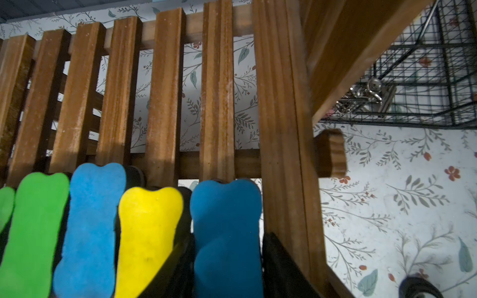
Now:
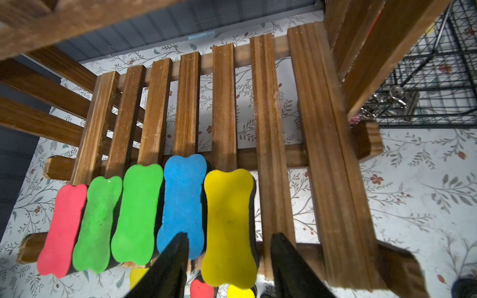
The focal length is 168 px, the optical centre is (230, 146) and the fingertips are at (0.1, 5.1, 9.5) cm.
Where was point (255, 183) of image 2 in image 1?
[185, 208]
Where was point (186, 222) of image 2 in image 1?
[94, 257]
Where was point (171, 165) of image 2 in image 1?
[80, 176]
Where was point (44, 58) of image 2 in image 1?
out of view
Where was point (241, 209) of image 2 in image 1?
[164, 243]
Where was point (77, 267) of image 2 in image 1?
out of view
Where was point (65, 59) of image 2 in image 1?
out of view
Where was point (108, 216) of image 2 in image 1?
out of view
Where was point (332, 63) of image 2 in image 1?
[301, 47]
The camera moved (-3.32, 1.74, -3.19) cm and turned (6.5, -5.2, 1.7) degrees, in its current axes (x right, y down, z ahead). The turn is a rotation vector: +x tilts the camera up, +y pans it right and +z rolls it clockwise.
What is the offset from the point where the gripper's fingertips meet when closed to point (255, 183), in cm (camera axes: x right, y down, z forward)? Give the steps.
Match in image 1: (185, 208)
Lens distortion: small
Corrected for the turn = (185, 208) rotated by (-6.5, 5.2, -1.7) degrees = (201, 230)
Shift in x = 201 - 255 = -54 px
Pixels from centre = 201 - 230 = -29 px
Depth = (focal length × move right - pixels from centre × move ahead) / shift = (168 × (-3.32) - (-29) × (-3.19)) / (-54) = (-557.76 - 92.51) / (-54) = -650.27 / (-54) = 12.0 cm
Right of the camera ≈ 1.7 cm
Down from the camera ≈ 2.5 cm
Offset = (right, down, depth) - fingertips = (1.7, 2.5, 12.0) - (0.1, 5.1, 9.5) = (1.6, -2.6, 2.5) cm
Would closing now pinch that exact spot? no
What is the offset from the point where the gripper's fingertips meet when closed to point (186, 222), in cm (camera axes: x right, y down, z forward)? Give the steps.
Match in image 1: (94, 257)
Lens distortion: small
Corrected for the turn = (94, 257) rotated by (-6.5, 5.2, -1.7) degrees = (111, 282)
Shift in x = 111 - 186 = -75 px
Pixels from centre = 111 - 230 = -119 px
Depth = (focal length × move right - pixels from centre × move ahead) / shift = (168 × (-3.32) - (-119) × (-3.19)) / (-75) = (-557.76 - 379.61) / (-75) = -937.37 / (-75) = 12.5 cm
Right of the camera ≈ -3.3 cm
Down from the camera ≈ 5.4 cm
Offset = (right, down, depth) - fingertips = (-3.3, 5.4, 12.5) - (0.1, 5.1, 9.5) = (-3.4, 0.3, 3.0) cm
Would closing now pinch that exact spot? no
